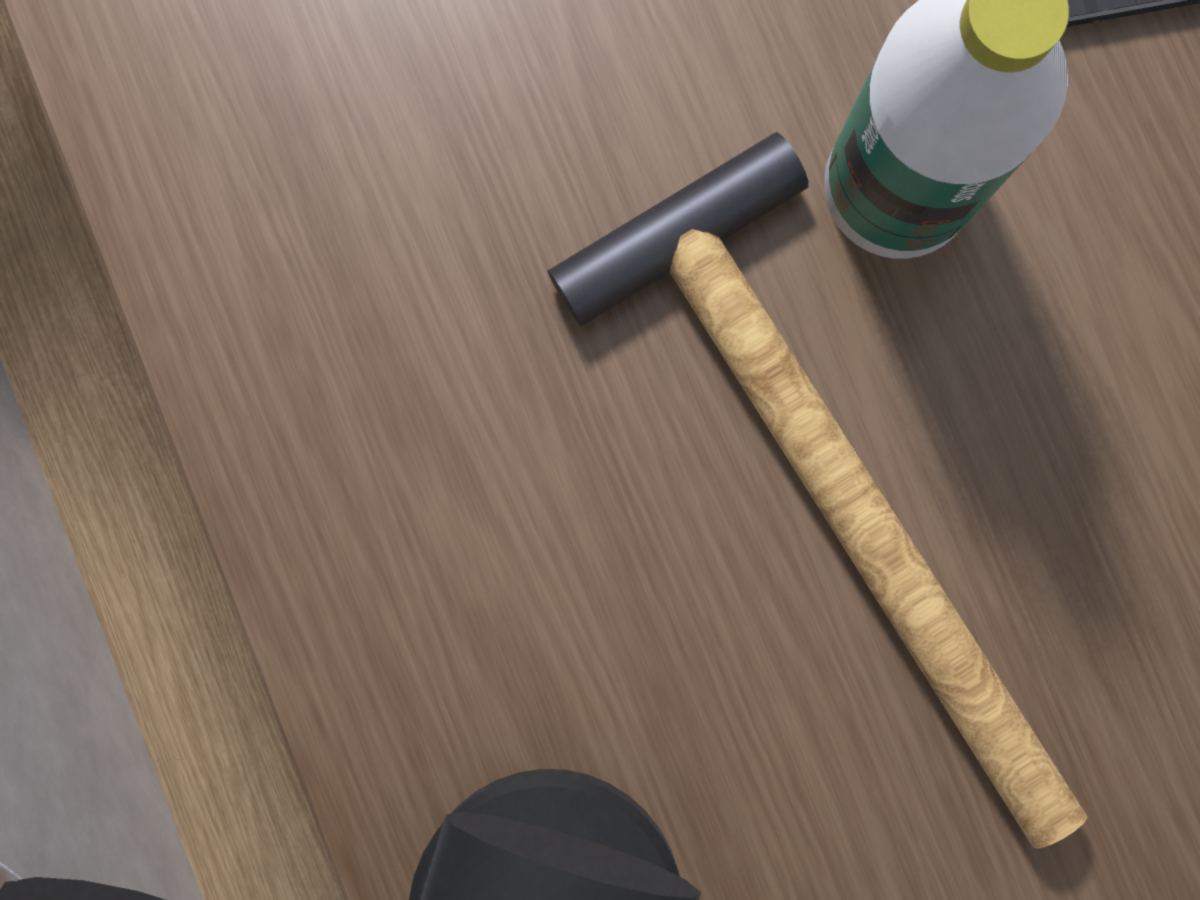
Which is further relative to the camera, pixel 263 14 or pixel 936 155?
pixel 263 14

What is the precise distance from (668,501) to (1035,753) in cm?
17.6

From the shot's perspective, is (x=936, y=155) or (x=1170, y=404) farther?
(x=1170, y=404)

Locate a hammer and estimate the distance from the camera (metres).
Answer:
(820,453), 0.670 metres

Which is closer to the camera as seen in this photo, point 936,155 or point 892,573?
point 936,155

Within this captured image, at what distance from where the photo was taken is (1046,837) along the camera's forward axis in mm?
657

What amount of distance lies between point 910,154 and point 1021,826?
0.274m

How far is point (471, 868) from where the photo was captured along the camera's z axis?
1.597 ft

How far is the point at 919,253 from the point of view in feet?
2.286

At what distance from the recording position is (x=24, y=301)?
57.78 inches

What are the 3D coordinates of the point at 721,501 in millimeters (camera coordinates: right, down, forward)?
(50, 21, 693)

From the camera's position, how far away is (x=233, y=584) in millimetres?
690

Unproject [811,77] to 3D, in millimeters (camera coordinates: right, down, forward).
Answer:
(90, -158, 711)

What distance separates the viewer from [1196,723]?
684 millimetres

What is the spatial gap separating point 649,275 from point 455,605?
0.156 metres

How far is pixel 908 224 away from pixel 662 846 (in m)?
0.257

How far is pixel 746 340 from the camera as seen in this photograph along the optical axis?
674 mm

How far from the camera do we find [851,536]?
2.198 ft
